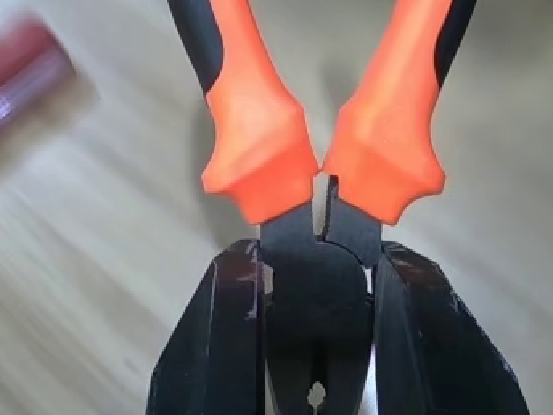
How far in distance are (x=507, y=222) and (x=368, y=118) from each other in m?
0.119

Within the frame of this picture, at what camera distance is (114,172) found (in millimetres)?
213

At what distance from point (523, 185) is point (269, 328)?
5.01 inches

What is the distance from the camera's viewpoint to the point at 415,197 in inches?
4.24

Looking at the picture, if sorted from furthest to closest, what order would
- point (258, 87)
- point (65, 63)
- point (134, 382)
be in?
point (65, 63), point (134, 382), point (258, 87)

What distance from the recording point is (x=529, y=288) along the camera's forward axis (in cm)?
19.8

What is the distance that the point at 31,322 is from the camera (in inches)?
7.67

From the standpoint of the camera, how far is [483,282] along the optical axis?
0.653 ft

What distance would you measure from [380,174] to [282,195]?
0.056 feet

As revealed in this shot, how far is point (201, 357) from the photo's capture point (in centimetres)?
9.1

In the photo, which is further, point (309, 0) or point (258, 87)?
point (309, 0)

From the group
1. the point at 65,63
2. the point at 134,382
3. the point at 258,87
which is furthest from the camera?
the point at 65,63

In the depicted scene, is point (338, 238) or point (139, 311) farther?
point (139, 311)

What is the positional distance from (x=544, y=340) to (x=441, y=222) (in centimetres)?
4.7

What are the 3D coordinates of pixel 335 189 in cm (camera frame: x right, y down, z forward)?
(1.0, -0.3, 11.0)

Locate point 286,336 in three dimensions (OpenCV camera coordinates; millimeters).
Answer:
(2, 24, 118)

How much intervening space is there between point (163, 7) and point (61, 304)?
0.115 metres

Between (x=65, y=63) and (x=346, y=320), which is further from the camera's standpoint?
(x=65, y=63)

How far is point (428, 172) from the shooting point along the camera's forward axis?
10.5 cm

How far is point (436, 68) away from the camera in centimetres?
10.5

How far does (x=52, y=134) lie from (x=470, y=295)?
0.489ft

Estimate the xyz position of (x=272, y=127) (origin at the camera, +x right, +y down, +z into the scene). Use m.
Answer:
(-0.001, -0.013, 0.104)

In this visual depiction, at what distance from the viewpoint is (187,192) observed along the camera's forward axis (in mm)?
210
